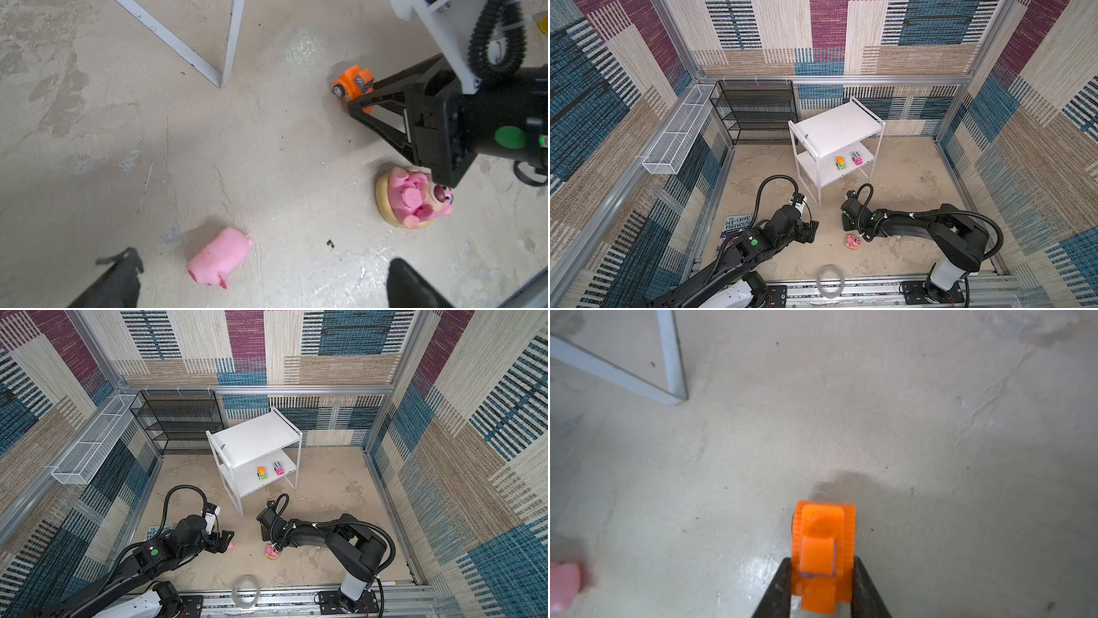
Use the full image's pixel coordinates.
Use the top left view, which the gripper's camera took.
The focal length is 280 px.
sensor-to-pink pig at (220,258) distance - 8 inches
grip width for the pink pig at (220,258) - 1 inch
